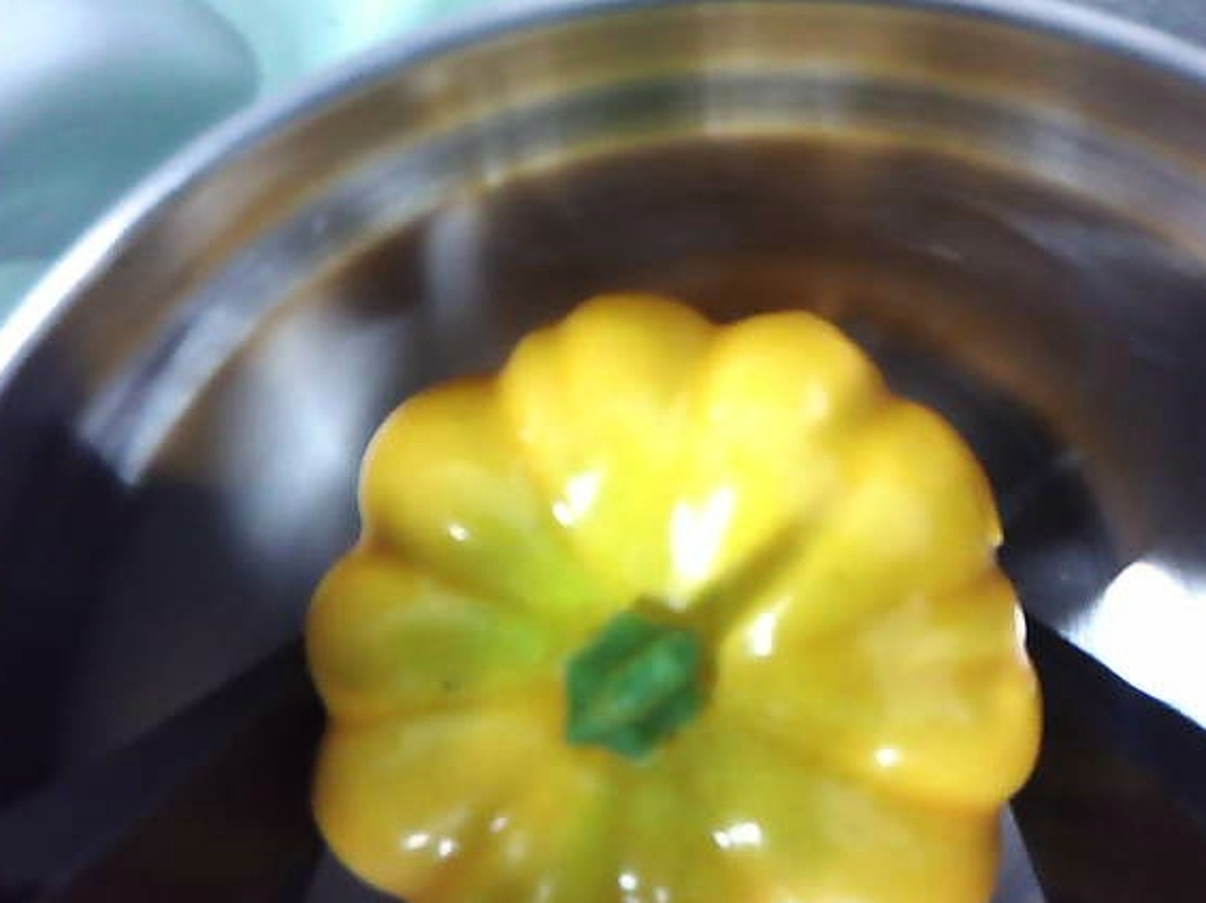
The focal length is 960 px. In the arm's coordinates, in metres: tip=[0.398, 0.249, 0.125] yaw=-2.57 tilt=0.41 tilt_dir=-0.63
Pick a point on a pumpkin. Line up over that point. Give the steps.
Pumpkin: pixel (674, 644)
Spot straight below the gripper: (676, 636)
Gap right in the image ≈ 0.005 m
Gap up in the image ≈ 0.008 m
Image right, in the arm's axes = (cos(yaw), sin(yaw)) = (cos(-2.57), sin(-2.57)) = (-0.841, -0.541)
Image up, in the arm's axes = (-sin(yaw), cos(yaw)) = (0.541, -0.841)
Move = gap right × image right + gap up × image up = 0.005 × (-0.841, -0.541) + 0.008 × (0.541, -0.841) = (0.000, -0.009) m
Target = tip + move = (0.398, 0.249) + (0.000, -0.009) = (0.398, 0.240) m
Length of the move = √(0.000² + (-0.009)²) = 0.009 m
Lined up already (within 0.02 m)? 0.009 < 0.02, so yes
